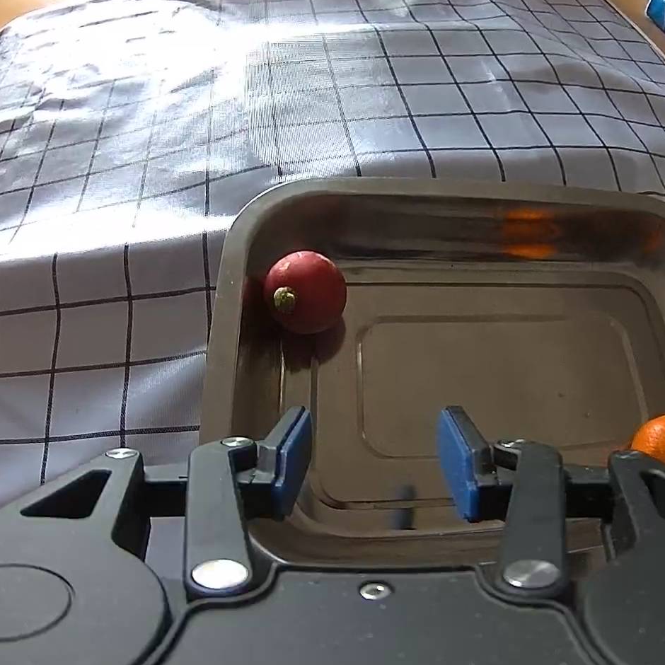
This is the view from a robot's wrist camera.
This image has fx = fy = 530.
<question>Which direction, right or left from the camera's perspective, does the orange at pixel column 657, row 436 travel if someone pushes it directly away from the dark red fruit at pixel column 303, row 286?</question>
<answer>right</answer>
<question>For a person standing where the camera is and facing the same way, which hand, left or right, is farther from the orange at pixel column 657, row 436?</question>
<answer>left</answer>
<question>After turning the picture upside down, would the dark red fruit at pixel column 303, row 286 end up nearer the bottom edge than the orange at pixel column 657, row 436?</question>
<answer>yes</answer>
